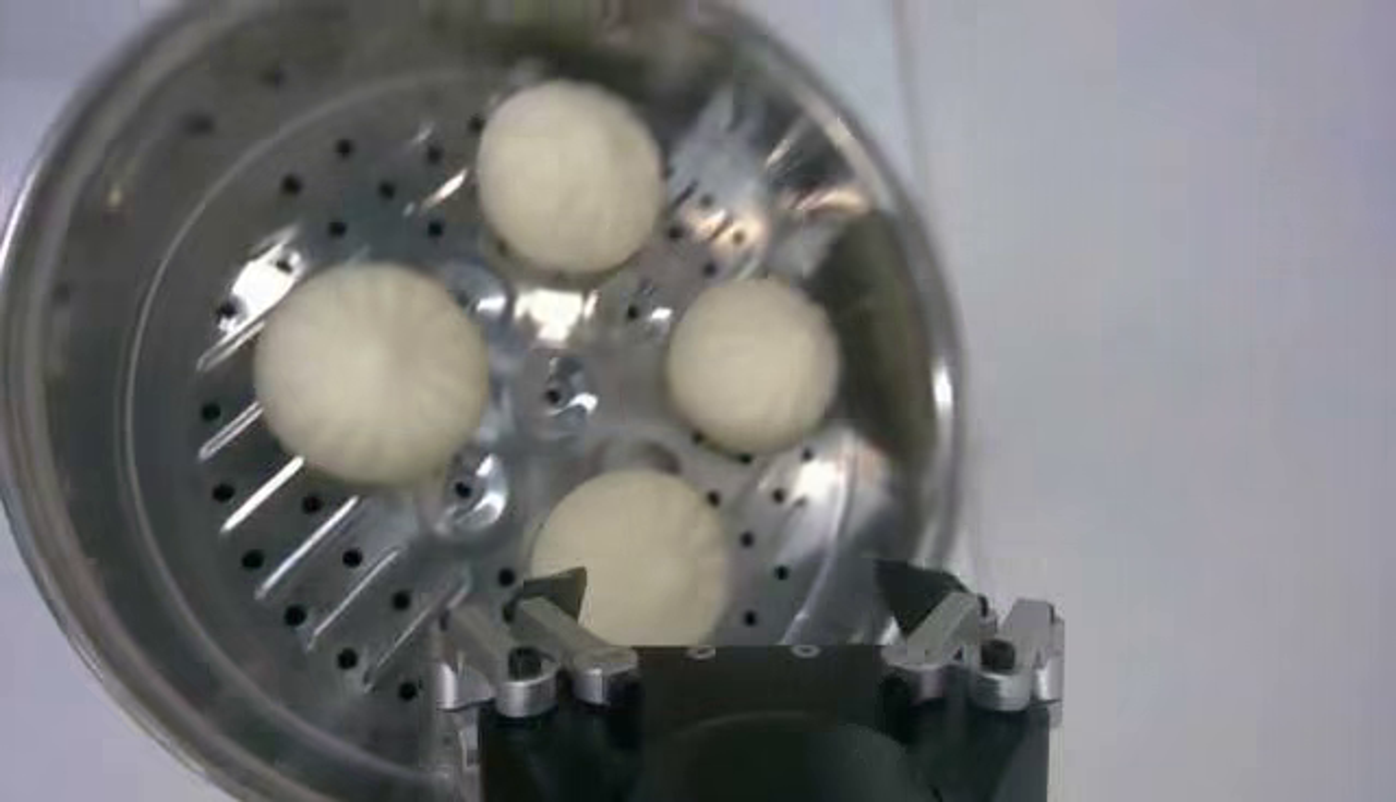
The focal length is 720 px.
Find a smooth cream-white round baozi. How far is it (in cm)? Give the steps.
Position in the image: (371, 367)
Edge pixels: (370, 264), (370, 482)
Size in the image = 482 - 264 = 218 px
Real size ≈ 6.9 cm
Distance from the camera = focal length × real size / size in the image = 720 × 6.9 / 218 = 22.8 cm
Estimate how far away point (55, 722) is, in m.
0.28
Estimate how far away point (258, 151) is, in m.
0.26
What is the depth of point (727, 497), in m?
0.31
